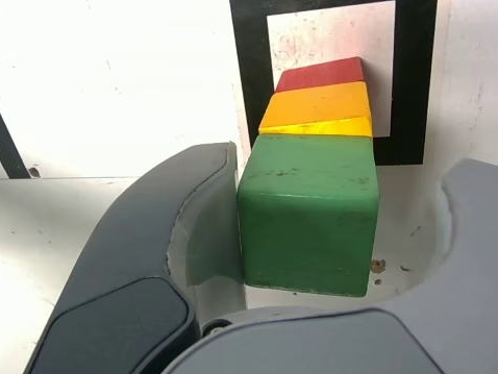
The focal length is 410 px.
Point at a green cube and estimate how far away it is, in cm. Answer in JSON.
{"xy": [308, 192], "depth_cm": 11.4}
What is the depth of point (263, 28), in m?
0.209
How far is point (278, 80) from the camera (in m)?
0.200
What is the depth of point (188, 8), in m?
0.212
